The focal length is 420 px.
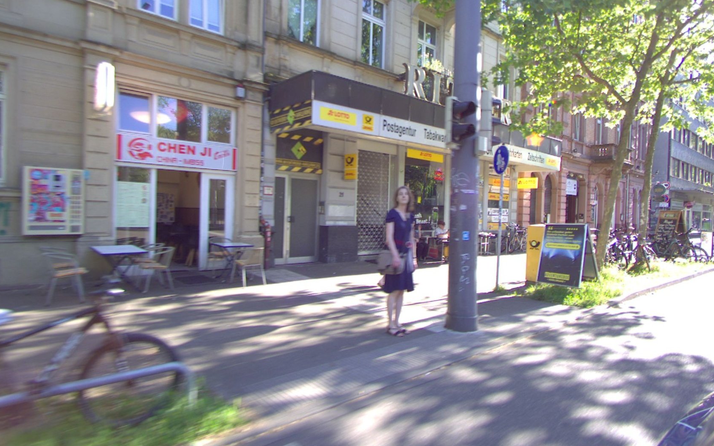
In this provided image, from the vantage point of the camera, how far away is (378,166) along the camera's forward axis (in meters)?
13.6

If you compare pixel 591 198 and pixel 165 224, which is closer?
pixel 165 224

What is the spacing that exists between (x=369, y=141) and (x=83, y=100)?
7076mm

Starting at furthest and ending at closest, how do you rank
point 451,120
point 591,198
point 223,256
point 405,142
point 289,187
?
point 591,198 → point 405,142 → point 289,187 → point 223,256 → point 451,120

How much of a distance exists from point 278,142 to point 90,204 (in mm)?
4355

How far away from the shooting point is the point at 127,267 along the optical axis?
8.25m

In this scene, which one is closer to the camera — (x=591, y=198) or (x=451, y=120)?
(x=451, y=120)

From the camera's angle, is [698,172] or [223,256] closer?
[223,256]

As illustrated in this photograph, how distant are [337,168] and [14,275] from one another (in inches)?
283

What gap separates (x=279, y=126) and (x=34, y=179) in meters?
4.69

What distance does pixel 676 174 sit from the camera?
109 ft

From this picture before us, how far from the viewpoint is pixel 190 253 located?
9.94 m

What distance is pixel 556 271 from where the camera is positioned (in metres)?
8.50

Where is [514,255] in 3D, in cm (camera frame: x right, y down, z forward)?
(556, 111, 1502)

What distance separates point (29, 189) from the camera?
22.7 feet

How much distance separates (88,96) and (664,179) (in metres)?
38.5

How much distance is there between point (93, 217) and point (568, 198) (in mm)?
19776

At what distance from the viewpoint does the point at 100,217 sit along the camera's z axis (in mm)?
7638

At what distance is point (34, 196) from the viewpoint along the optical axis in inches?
274

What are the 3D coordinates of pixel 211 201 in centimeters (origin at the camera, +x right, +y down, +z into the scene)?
(-394, -56, 1132)

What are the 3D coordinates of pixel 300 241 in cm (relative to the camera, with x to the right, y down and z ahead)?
(-149, 47, 1106)

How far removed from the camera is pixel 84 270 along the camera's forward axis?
21.0ft

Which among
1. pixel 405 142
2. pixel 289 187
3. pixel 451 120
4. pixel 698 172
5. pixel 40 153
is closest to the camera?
pixel 451 120
